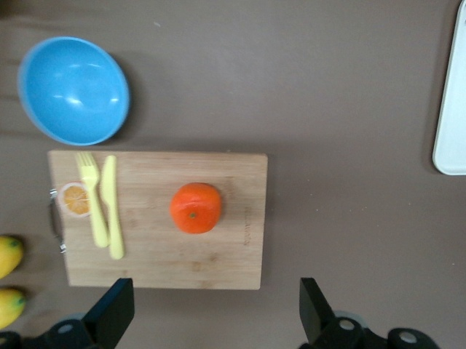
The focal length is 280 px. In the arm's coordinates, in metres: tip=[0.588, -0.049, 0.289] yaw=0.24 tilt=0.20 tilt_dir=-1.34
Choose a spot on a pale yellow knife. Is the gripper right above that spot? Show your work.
Pale yellow knife: at (109, 170)
Spot straight below the gripper: (228, 165)
Gap right in the image ≈ -0.181 m
Gap up in the image ≈ -0.003 m
Image right, in the arm's axes = (cos(yaw), sin(yaw)) = (cos(0.24), sin(0.24)) = (0.971, 0.238)
Image up, in the arm's axes = (-sin(yaw), cos(yaw)) = (-0.238, 0.971)
Move = gap right × image right + gap up × image up = -0.181 × (0.971, 0.238) + (-0.003) × (-0.238, 0.971) = (-0.175, -0.046) m
Target = tip + move = (0.588, -0.049) + (-0.175, -0.046) = (0.413, -0.095) m
Distance to move = √((-0.175)² + (-0.046)²) = 0.181 m
Lined up (within 0.02 m)? 0.181 ≥ 0.02, so no
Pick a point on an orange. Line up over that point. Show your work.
Orange: at (196, 203)
Spot straight below the gripper: (228, 165)
Gap right in the image ≈ -0.043 m
Gap up in the image ≈ -0.039 m
Image right, in the arm's axes = (cos(yaw), sin(yaw)) = (cos(0.24), sin(0.24)) = (0.971, 0.238)
Image up, in the arm's axes = (-sin(yaw), cos(yaw)) = (-0.238, 0.971)
Move = gap right × image right + gap up × image up = -0.043 × (0.971, 0.238) + (-0.039) × (-0.238, 0.971) = (-0.032, -0.048) m
Target = tip + move = (0.588, -0.049) + (-0.032, -0.048) = (0.556, -0.097) m
Distance to move = √((-0.032)² + (-0.048)²) = 0.058 m
Lined up before moving (within 0.02 m)? 0.058 ≥ 0.02, so no
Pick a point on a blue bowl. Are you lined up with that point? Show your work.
Blue bowl: at (73, 89)
Spot straight below the gripper: (228, 165)
Gap right in the image ≈ -0.216 m
Gap up in the image ≈ 0.117 m
Image right, in the arm's axes = (cos(yaw), sin(yaw)) = (cos(0.24), sin(0.24)) = (0.971, 0.238)
Image up, in the arm's axes = (-sin(yaw), cos(yaw)) = (-0.238, 0.971)
Move = gap right × image right + gap up × image up = -0.216 × (0.971, 0.238) + 0.117 × (-0.238, 0.971) = (-0.238, 0.062) m
Target = tip + move = (0.588, -0.049) + (-0.238, 0.062) = (0.350, 0.013) m
Distance to move = √((-0.238)² + 0.062²) = 0.246 m
Lined up (within 0.02 m)? 0.246 ≥ 0.02, so no
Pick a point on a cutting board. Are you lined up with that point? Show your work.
Cutting board: at (165, 257)
Spot straight below the gripper: (228, 165)
Gap right in the image ≈ -0.109 m
Gap up in the image ≈ -0.156 m
Image right, in the arm's axes = (cos(yaw), sin(yaw)) = (cos(0.24), sin(0.24)) = (0.971, 0.238)
Image up, in the arm's axes = (-sin(yaw), cos(yaw)) = (-0.238, 0.971)
Move = gap right × image right + gap up × image up = -0.109 × (0.971, 0.238) + (-0.156) × (-0.238, 0.971) = (-0.069, -0.177) m
Target = tip + move = (0.588, -0.049) + (-0.069, -0.177) = (0.519, -0.226) m
Distance to move = √((-0.069)² + (-0.177)²) = 0.190 m
Lined up (within 0.02 m)? 0.190 ≥ 0.02, so no
